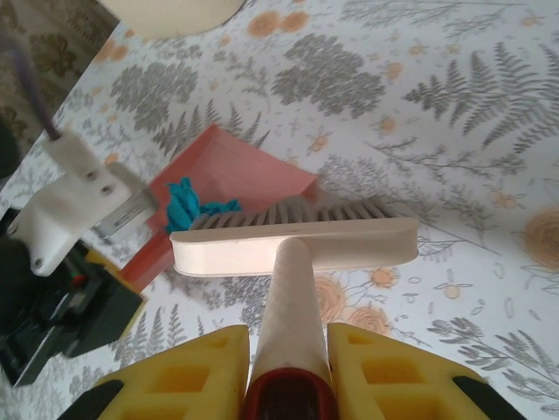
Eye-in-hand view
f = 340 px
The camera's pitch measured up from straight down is 30°.
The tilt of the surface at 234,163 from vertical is 90°.
